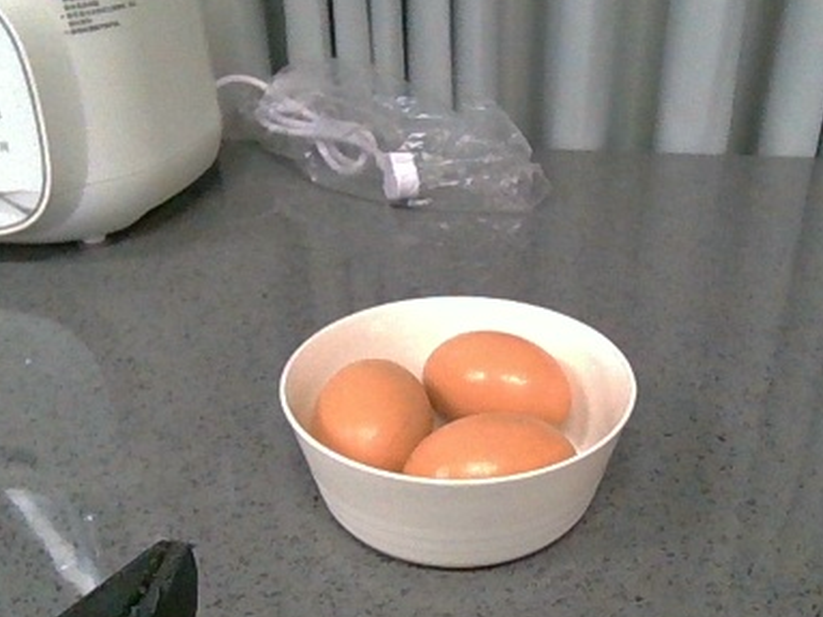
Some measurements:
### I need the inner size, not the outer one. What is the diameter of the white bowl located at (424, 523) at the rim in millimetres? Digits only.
112

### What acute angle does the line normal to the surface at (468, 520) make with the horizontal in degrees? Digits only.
17

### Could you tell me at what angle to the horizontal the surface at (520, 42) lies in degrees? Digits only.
88

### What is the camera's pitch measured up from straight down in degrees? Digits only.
64

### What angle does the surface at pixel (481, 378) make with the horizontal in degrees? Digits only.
40

